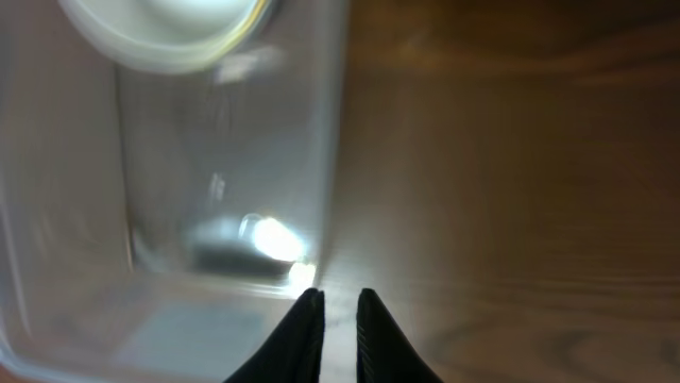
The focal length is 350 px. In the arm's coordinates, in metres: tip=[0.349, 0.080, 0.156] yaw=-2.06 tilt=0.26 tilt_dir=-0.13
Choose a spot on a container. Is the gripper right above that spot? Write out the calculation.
Container: pixel (125, 312)
Where the gripper would land: (358, 195)
Error right in the image ≈ -0.205 m
Error up in the image ≈ -0.110 m
Image right, in the arm's axes = (cos(yaw), sin(yaw)) = (cos(-2.06), sin(-2.06)) = (-0.470, -0.883)
Image up, in the arm's axes = (-sin(yaw), cos(yaw)) = (0.883, -0.470)
Move = error right · image right + error up · image up = -0.205 · (-0.470, -0.883) + (-0.110) · (0.883, -0.470) = (-0.001, 0.233) m
Target = tip + move = (0.349, 0.080) + (-0.001, 0.233) = (0.348, 0.313) m
Length of the move = √((-0.001)² + 0.233²) = 0.233 m
Lined up (within 0.02 m)? 0.233 ≥ 0.02, so no
